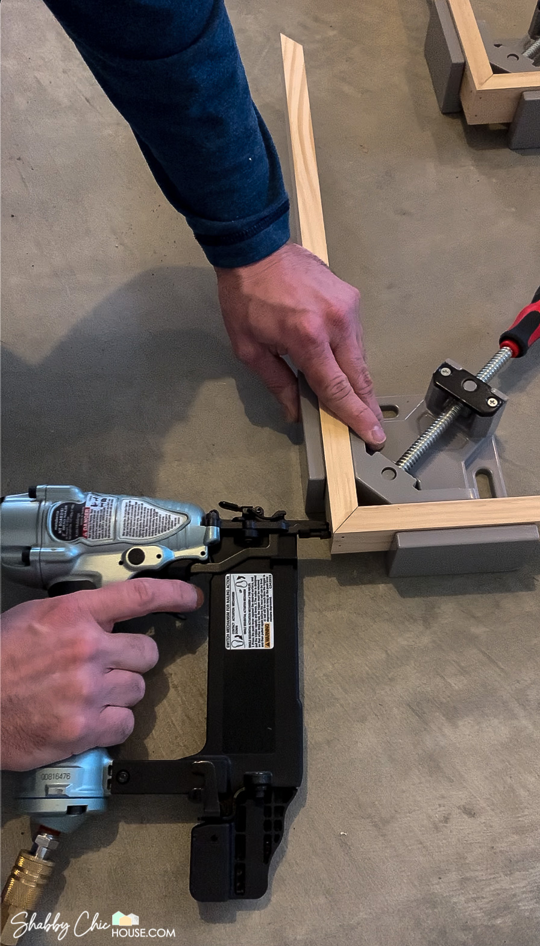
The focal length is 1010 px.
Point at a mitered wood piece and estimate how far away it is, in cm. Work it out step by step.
Location: (319, 246)
Edges: (288, 38), (337, 526)
Apparent size = sqrt((337 - 288)**2 + (526 - 38)**2) = 490 px
True size ~ 45.4 cm
Distance = focal length * true size / apparent size = 1010 * 45.4 / 490 = 93.6 cm
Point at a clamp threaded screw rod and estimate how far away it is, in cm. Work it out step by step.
Location: (449, 416)
Edges: (401, 468), (510, 348)
Apparent size = sqrt((510 - 401)**2 + (468 - 348)**2) = 162 px
True size ~ 13.7 cm
Distance = focal length * true size / apparent size = 1010 * 13.7 / 162 = 85.4 cm
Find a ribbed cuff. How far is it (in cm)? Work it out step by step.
Location: (243, 238)
Edges: (202, 246), (288, 228)
Apparent size = sqrt((288 - 202)**2 + (246 - 228)**2) = 88 px
True size ~ 7.2 cm
Distance = focal length * true size / apparent size = 1010 * 7.2 / 88 = 82.6 cm
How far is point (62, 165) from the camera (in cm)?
109.9
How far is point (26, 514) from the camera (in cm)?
79.7
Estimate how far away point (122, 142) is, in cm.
111.3
